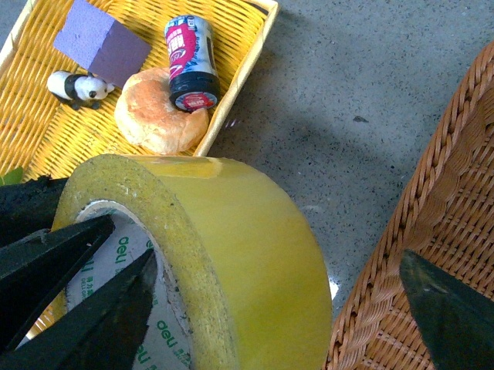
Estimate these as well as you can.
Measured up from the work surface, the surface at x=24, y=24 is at 6cm.
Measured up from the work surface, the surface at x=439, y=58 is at 0cm.
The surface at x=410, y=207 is 6cm above the work surface.
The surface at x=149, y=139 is 5cm above the work surface.
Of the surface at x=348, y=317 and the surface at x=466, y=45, the surface at x=348, y=317 is higher.
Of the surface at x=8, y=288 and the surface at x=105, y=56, the surface at x=105, y=56 is lower.
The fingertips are 19cm off the work surface.
